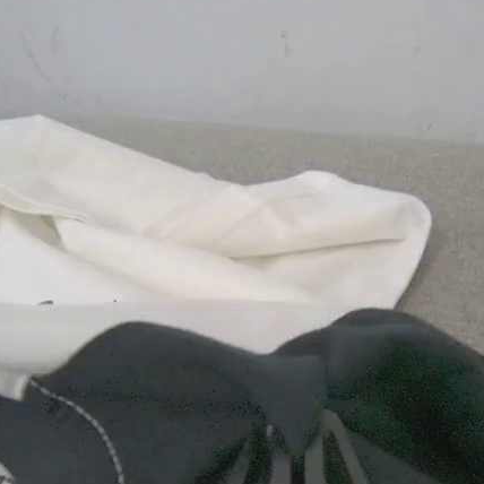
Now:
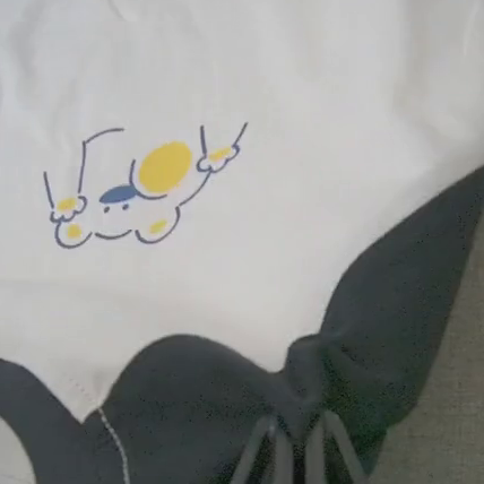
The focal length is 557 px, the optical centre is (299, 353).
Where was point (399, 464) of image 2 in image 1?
out of view
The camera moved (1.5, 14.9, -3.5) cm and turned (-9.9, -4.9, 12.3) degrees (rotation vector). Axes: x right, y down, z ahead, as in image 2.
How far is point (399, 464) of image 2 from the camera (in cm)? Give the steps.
In image 1: out of view, so can't triangulate
Estimated depth ≈ 16.8 cm
